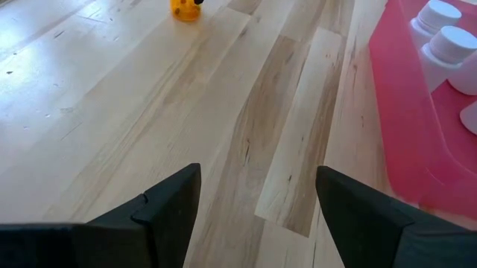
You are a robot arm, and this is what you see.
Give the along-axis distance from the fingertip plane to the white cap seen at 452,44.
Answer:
roughly 14.5 cm
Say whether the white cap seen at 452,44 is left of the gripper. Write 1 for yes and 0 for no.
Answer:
0
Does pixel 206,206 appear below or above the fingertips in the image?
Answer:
below
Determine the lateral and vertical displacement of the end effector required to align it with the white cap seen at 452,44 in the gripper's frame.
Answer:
right by 18.9 cm / up by 6.0 cm
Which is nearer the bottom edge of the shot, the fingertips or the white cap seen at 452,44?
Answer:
the fingertips
